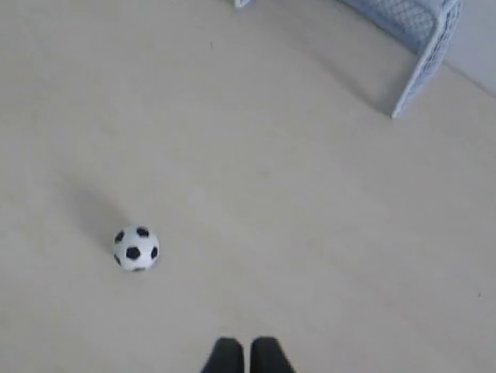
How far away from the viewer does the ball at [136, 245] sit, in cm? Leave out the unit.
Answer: 40.1
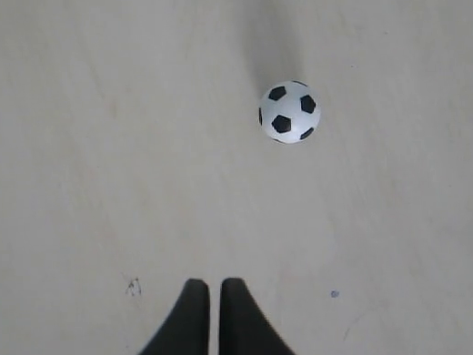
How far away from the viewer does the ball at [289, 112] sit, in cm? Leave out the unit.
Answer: 24.6
